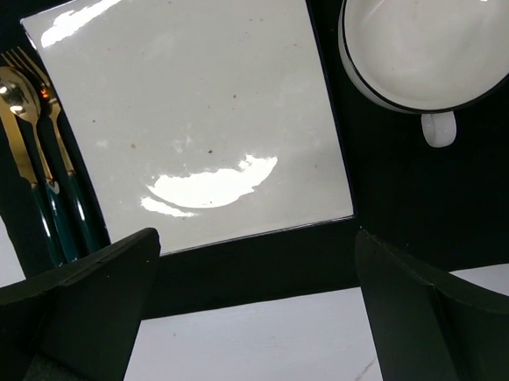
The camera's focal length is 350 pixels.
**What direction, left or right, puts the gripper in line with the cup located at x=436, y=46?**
right

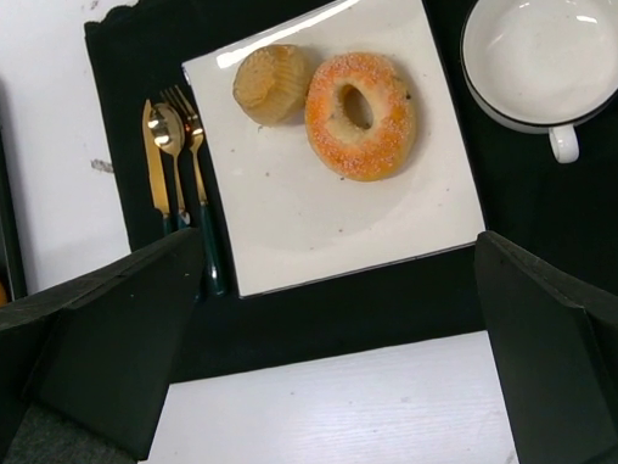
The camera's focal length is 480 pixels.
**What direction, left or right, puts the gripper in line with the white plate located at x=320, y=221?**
left

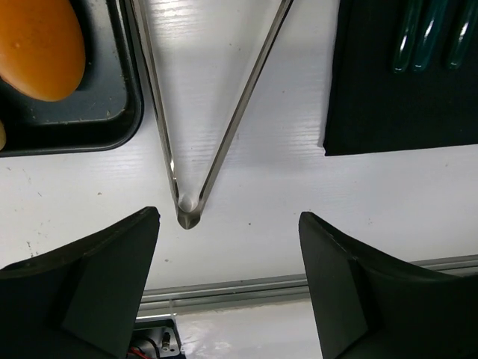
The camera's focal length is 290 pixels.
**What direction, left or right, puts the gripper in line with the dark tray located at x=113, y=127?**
left

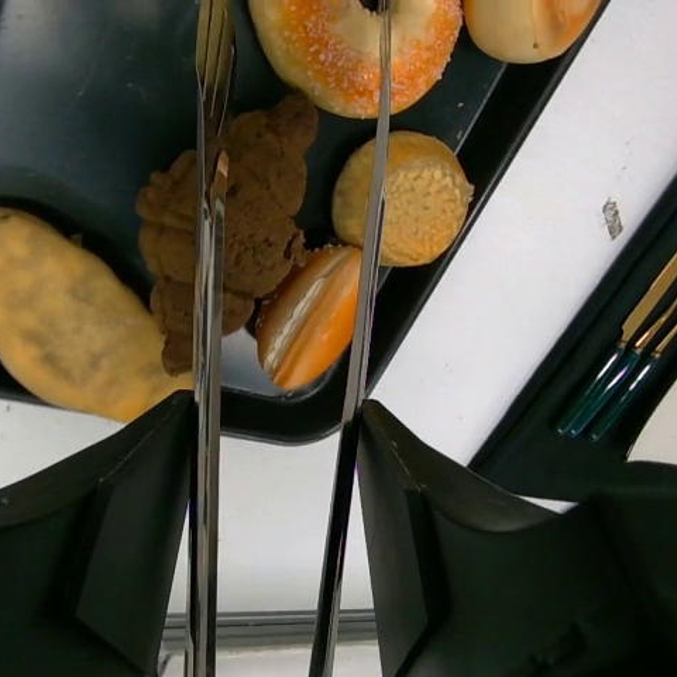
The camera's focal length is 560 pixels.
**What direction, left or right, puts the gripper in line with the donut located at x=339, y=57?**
right

